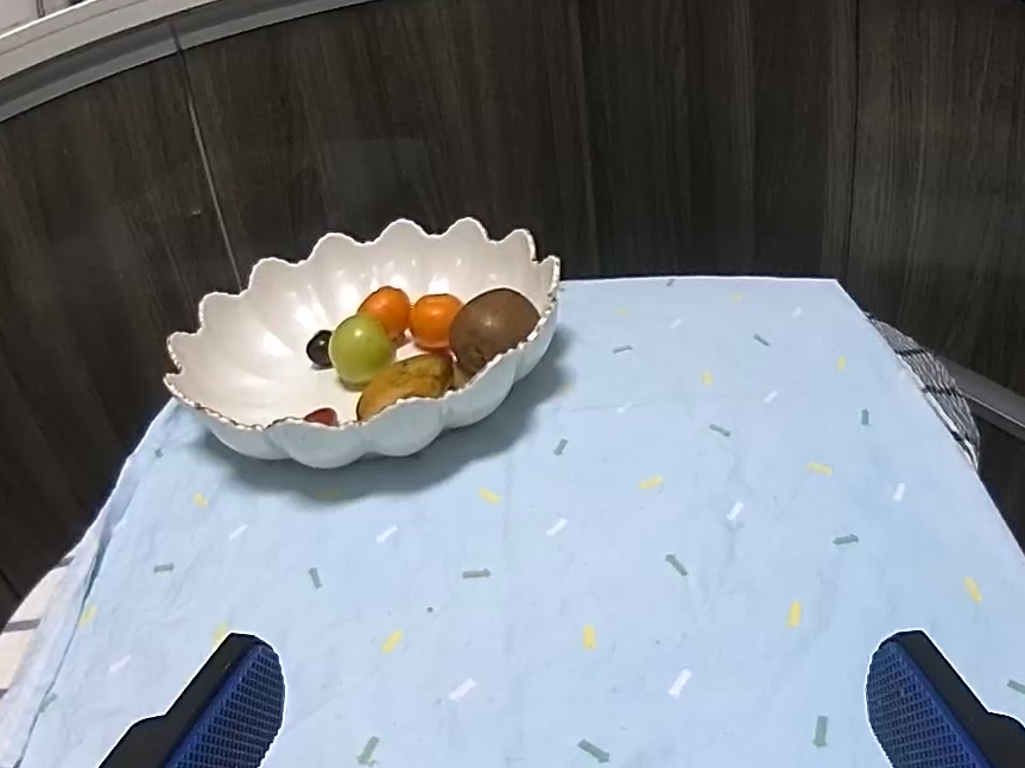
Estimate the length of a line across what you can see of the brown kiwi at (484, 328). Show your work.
True size ≈ 5.9 cm
Edges: (451, 352), (527, 299)
Apparent size = √((527 - 451)² + (352 - 299)²) = 93 px
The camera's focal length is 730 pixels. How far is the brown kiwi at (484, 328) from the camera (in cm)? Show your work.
Depth = focal length · true size / apparent size = 730 · 5.9 / 93 = 46.3 cm
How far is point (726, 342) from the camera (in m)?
0.53
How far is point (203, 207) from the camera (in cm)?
62.1
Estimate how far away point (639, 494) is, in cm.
40.6
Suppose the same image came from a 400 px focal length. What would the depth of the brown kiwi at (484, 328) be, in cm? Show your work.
Depth = focal length · true size / apparent size = 400 · 5.9 / 93 = 25.4 cm
